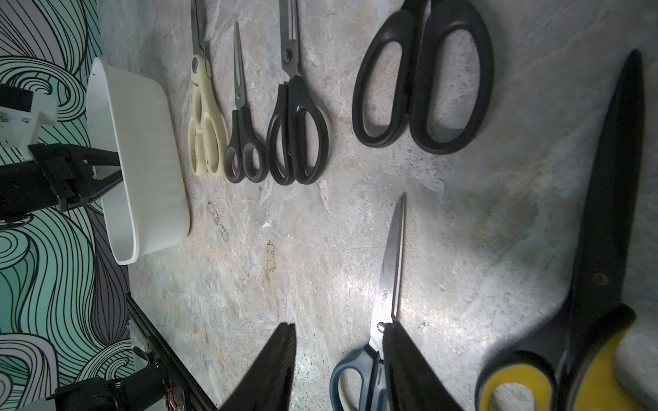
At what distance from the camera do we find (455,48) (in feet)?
0.363

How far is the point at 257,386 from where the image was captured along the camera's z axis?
0.209 ft

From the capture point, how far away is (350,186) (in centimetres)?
15.7

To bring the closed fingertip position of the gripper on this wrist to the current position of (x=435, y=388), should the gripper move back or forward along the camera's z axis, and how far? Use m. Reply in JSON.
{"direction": "back", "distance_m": 0.032}

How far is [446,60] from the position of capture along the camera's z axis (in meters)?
0.113

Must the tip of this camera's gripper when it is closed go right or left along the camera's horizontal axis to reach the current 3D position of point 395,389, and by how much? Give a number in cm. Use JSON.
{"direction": "right", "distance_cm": 2.2}

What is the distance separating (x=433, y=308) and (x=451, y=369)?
33mm

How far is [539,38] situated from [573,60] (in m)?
0.015

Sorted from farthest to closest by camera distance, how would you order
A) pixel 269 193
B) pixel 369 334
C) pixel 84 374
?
pixel 84 374 > pixel 269 193 > pixel 369 334

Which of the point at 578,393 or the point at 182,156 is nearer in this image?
the point at 578,393

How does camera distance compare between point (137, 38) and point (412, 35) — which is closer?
point (412, 35)

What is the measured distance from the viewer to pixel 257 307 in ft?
0.807

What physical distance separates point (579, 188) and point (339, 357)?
0.178m

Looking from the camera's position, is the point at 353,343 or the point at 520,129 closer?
the point at 520,129

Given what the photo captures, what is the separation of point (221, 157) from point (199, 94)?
7.9cm

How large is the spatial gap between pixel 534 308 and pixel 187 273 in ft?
1.337

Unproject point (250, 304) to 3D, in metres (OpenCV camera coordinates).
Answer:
(-0.093, 0.105, 0.255)

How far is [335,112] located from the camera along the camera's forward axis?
0.518 feet

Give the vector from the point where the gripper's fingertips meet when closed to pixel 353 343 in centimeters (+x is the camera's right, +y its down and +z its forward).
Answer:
(1.3, 4.7, 7.8)

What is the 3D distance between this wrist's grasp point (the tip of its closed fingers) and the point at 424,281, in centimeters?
6.6

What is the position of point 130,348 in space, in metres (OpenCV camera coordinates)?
(-0.591, 0.393, 0.666)

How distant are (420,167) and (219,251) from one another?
0.844ft

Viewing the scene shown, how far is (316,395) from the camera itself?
0.206 meters

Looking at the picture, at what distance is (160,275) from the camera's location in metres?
0.441

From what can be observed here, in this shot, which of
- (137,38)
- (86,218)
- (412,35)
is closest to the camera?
(412,35)

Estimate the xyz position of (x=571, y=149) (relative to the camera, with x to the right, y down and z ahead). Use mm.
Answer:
(96, -20, 93)

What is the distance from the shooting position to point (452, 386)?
0.133 m
